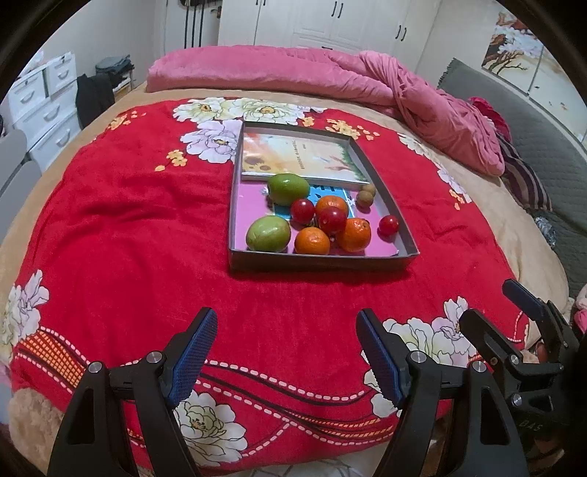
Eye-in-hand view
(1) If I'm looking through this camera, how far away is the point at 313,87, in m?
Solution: 0.621 metres
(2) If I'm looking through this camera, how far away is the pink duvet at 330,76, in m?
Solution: 0.621 metres
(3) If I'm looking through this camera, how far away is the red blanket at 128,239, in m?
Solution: 0.224 metres
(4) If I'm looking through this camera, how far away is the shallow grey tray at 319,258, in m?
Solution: 0.223 metres
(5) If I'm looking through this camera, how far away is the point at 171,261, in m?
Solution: 0.218 metres
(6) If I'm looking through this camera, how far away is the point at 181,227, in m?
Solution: 0.254 metres
